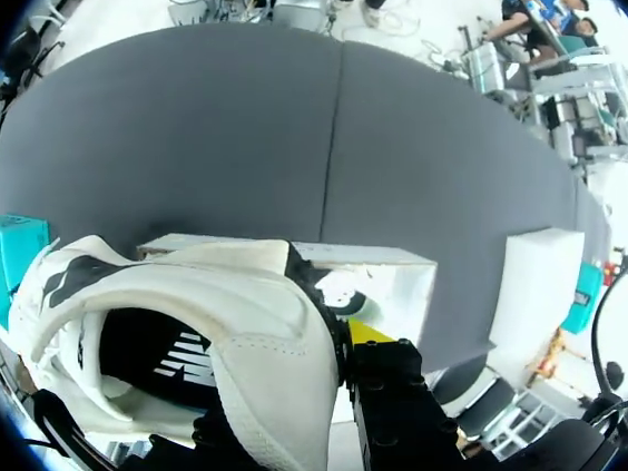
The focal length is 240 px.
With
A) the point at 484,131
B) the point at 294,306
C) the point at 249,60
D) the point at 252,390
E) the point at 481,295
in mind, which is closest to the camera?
the point at 252,390

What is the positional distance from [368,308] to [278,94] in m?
0.347

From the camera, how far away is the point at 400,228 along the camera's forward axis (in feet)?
1.240

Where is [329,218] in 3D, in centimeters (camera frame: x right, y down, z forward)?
(2.3, -2.5, 35.4)

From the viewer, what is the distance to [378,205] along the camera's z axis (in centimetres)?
36.5

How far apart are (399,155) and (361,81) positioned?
0.471ft

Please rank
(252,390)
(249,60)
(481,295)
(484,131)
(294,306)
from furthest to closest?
1. (481,295)
2. (484,131)
3. (249,60)
4. (294,306)
5. (252,390)

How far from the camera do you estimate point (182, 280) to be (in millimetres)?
80

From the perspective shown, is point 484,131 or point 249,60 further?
point 484,131

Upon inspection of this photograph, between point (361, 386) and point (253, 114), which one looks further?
point (253, 114)

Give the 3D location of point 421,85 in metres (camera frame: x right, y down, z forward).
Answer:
(0.201, -0.288, 0.347)

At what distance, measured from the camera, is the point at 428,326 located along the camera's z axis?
42.6cm

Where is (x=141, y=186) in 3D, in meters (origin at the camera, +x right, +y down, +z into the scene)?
(-0.273, -0.075, 0.293)

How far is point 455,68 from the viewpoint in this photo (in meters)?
1.093

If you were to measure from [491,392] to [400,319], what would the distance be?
1026 millimetres

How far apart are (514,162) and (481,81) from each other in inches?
46.38

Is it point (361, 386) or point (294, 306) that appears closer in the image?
point (361, 386)

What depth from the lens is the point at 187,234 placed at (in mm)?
319

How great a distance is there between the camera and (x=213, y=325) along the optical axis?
6.8cm

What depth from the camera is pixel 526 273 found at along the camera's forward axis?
0.397 m

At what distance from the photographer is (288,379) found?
0.065m

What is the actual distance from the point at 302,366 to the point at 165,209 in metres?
0.335

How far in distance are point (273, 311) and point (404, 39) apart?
5.631 feet
